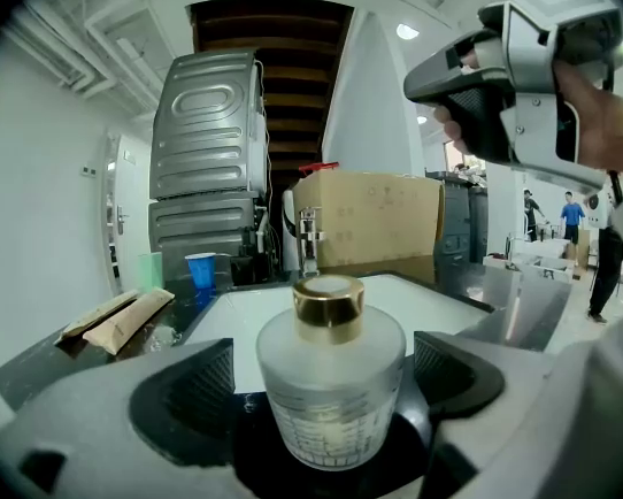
How far does the spot at column 454, row 278 lie from the point of view of this shot, in inches? 13.0 in
How far apart are the spot at column 432, row 284 and the spot at column 284, row 289 in real space, point to point, in inches? 13.1 in
Quick one: depth of the spot at column 386, row 141, in inches? 36.3 in
If I'm looking through this camera, how far away is the spot at column 284, row 289, in inches? 15.6 in
